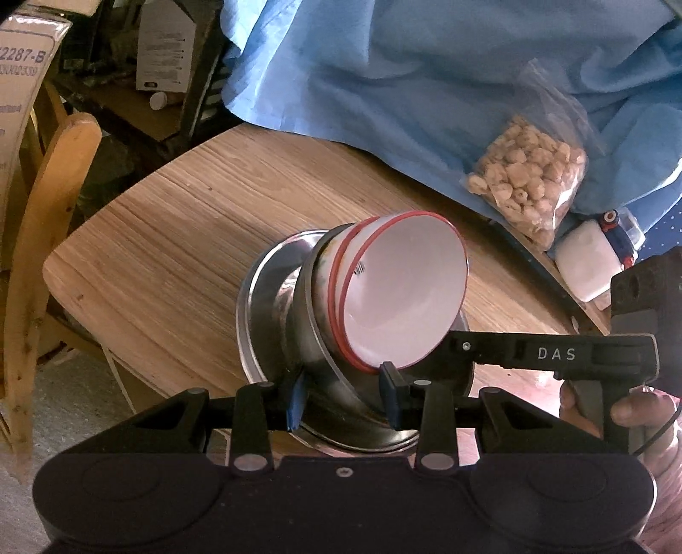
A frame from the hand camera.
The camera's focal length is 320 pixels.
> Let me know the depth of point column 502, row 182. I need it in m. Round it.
Somewhere near 0.34 m.
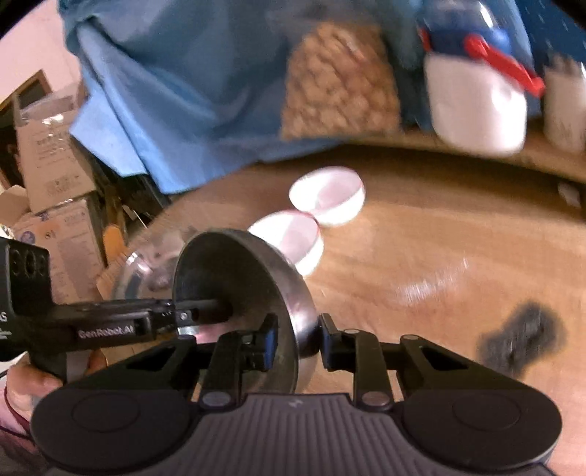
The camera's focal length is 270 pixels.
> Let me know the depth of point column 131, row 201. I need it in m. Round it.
Somewhere near 0.78 m.
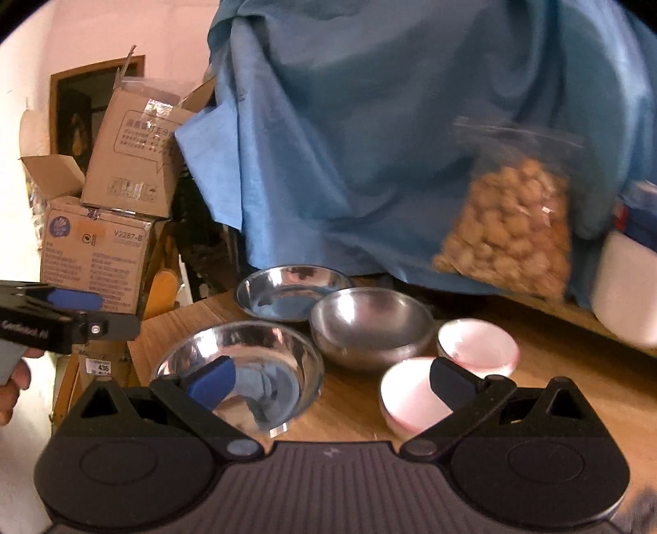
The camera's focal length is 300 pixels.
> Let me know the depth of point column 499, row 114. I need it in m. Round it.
Somewhere near 0.31 m.
